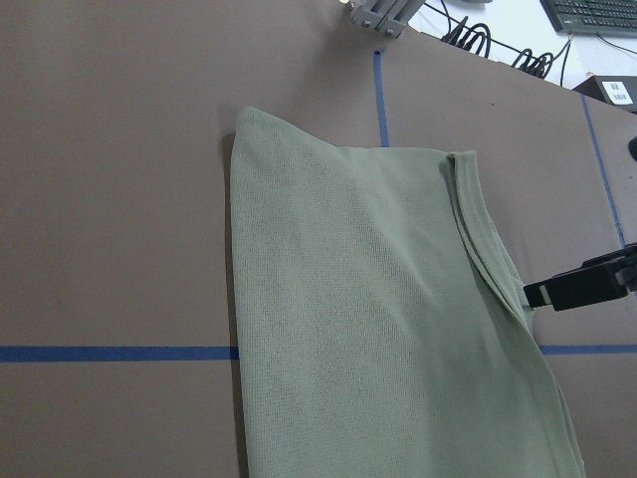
Which one is deeper in the image, the spot at x=617, y=463 or the spot at x=229, y=233? -> Looks like the spot at x=617, y=463.
Which one is deeper in the image, the spot at x=447, y=85 or the spot at x=227, y=132? -> Looks like the spot at x=447, y=85.
need distance the spot at x=451, y=276 to the spot at x=229, y=233
(in mm) -> 236 millimeters
Say the depth of the spot at x=439, y=253. (in mm) -> Depth: 485 millimeters.
